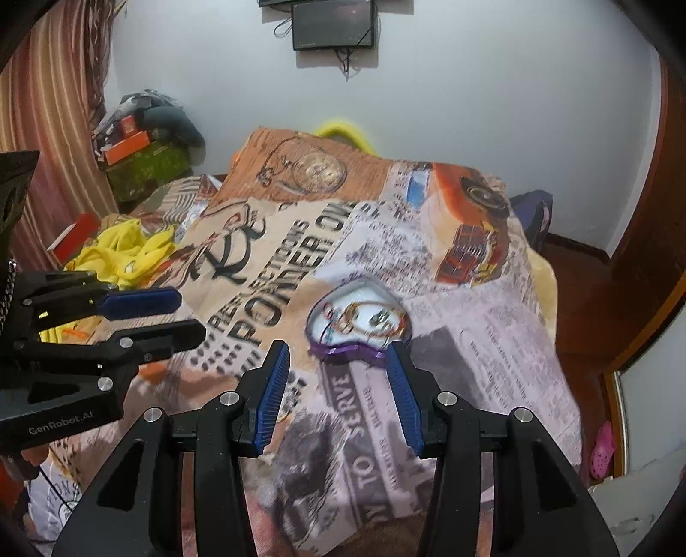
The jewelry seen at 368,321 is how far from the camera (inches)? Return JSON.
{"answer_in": 9.9}
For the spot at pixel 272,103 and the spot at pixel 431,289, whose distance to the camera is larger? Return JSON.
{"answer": "spot at pixel 272,103"}
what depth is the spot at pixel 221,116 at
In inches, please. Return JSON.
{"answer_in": 50.1}
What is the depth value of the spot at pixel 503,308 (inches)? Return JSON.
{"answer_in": 11.2}
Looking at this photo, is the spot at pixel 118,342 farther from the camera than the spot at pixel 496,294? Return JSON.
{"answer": false}
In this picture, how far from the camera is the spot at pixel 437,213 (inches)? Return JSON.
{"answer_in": 20.9}
